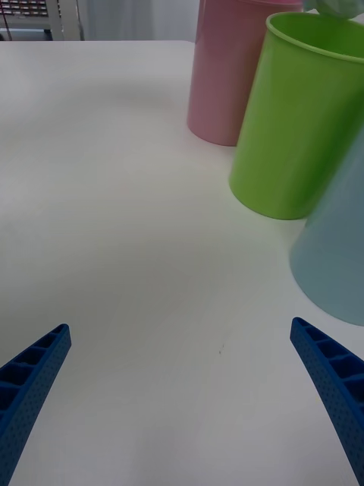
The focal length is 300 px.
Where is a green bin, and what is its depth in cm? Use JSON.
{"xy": [307, 95], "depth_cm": 31.5}
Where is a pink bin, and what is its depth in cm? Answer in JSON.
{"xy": [227, 48], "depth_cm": 42.9}
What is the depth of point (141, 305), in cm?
32.8
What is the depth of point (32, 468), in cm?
22.7
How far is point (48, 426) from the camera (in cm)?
24.6
